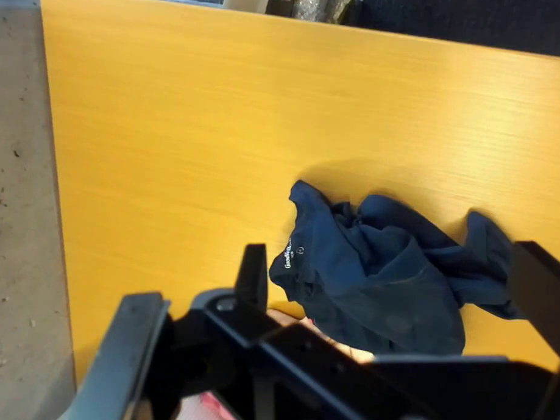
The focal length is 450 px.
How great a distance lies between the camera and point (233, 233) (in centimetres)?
61.1

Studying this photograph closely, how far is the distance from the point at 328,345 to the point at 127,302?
2.09 inches

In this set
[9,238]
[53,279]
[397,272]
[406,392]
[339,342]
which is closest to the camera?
[406,392]

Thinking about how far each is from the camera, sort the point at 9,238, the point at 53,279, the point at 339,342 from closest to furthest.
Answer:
the point at 339,342, the point at 9,238, the point at 53,279

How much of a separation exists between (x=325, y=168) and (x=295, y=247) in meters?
0.102

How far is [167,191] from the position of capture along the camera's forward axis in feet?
2.061

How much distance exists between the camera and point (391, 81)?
0.479m

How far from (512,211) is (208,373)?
457 millimetres

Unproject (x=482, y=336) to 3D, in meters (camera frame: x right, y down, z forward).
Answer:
(0.252, 0.157, 0.539)

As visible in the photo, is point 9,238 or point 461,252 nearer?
point 461,252

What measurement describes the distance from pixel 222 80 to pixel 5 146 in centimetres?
30.1

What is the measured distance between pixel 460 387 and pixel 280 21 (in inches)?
18.99

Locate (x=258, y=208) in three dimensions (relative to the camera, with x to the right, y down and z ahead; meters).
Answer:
(-0.028, -0.002, 0.585)

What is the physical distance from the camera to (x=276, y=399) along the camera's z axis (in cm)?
9.8

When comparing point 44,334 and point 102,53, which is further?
point 44,334

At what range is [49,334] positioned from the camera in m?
0.754

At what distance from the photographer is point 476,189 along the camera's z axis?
19.10 inches

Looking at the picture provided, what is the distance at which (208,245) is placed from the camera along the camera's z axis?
63.3 centimetres

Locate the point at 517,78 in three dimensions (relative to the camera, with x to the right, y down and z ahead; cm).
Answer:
(23.9, -13.2, 43.6)

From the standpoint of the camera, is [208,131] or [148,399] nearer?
[148,399]

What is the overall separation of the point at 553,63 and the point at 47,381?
85.6cm

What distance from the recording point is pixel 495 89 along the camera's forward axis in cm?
44.6

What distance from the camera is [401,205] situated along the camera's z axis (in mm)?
506
